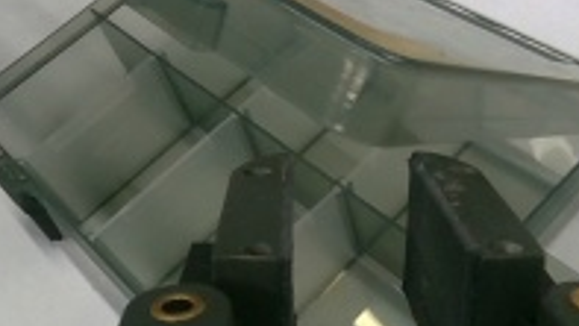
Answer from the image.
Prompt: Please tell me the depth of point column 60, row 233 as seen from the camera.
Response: 0.248 metres

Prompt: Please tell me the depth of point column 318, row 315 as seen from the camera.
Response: 0.209 metres

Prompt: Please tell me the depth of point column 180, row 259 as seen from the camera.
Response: 0.231 metres

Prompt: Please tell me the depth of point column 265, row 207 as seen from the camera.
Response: 0.092 metres

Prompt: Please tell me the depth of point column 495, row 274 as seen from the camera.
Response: 0.076 metres

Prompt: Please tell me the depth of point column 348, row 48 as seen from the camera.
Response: 0.089 metres

